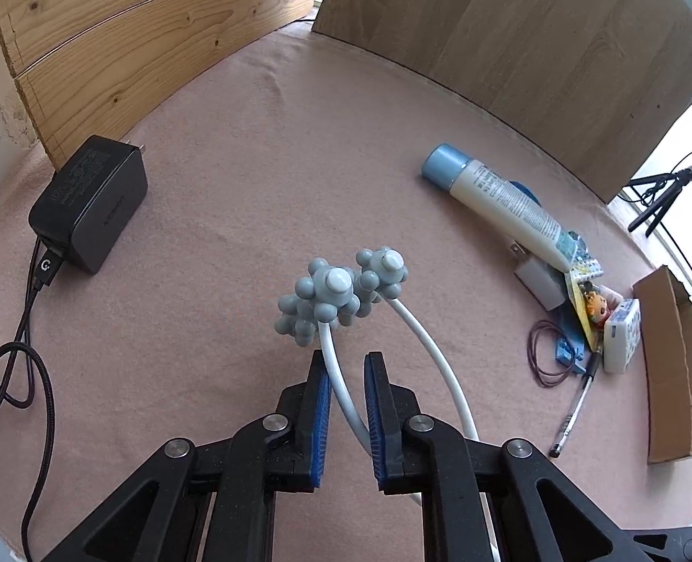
what depth is the worktop at (252, 138) at Maybe 0.209 m.
Give me the direct distance from pixel (316, 237) to the black power adapter at (89, 203). Close to 0.129 m.
How far is the blue cap at (446, 166) to the worktop at (252, 138)? Approximately 0.147 m.
Guess how far pixel (246, 359) is from the lens. About 0.147 m from the camera.
Let me check the distance from pixel (456, 269) to pixel (464, 100). About 0.289 m, straight-line.
